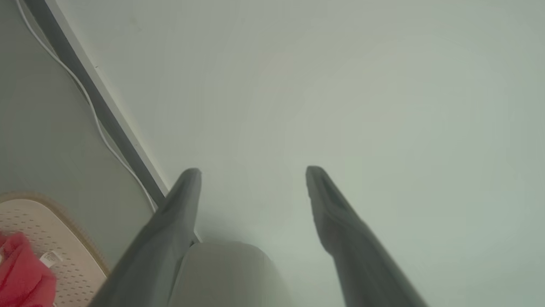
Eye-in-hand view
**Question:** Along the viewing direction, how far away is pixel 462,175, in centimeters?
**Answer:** 65.2 cm or so.

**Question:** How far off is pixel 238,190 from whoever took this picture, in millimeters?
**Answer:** Looks like 749 mm.

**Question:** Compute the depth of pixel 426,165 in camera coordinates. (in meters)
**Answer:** Close to 0.644 m.

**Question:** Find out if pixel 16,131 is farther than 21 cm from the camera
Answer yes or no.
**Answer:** Yes

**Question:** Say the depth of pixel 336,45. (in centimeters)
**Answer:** About 49.9 cm.

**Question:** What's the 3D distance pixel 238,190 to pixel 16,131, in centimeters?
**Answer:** It comes to 50.0 cm.

